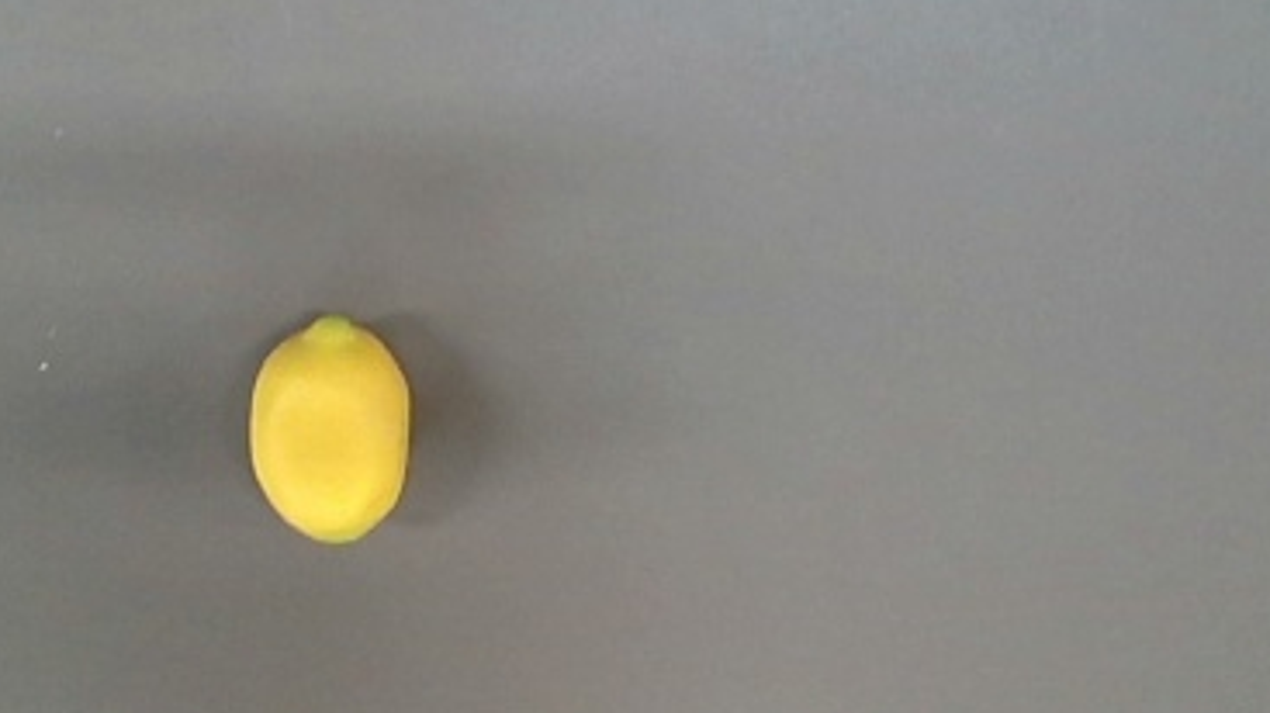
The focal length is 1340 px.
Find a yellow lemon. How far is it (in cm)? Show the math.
Pixel: (330, 403)
Edge pixels: (330, 316), (330, 541)
Size in the image = 541 - 316 = 225 px
Physical size ≈ 8.8 cm
Depth = focal length * physical size / size in the image = 1340 * 8.8 / 225 = 52.4 cm
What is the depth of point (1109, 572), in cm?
57.7
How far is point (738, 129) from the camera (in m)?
0.53
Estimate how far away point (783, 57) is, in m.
0.52
